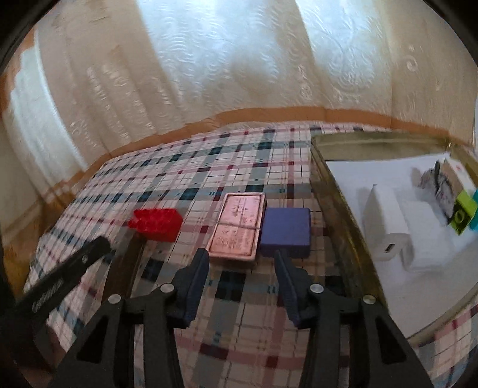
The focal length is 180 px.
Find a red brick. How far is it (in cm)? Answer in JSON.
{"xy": [157, 224], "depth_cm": 17.7}
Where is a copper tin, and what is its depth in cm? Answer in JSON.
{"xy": [239, 226], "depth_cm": 15.6}
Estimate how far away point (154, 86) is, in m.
0.288
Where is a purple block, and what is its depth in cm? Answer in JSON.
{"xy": [285, 231], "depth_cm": 14.0}
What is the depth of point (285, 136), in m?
0.289
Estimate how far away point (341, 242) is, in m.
0.115
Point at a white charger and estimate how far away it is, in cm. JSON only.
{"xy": [387, 221], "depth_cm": 9.2}
